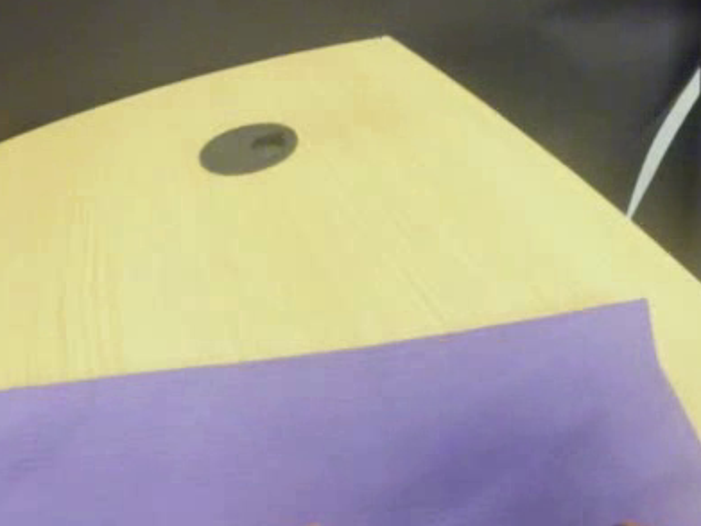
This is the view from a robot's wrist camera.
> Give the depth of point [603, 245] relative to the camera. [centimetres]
22.0
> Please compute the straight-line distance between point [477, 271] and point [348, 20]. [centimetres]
31.0
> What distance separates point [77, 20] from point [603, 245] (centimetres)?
38.7
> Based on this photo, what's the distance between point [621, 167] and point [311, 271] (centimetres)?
40.7
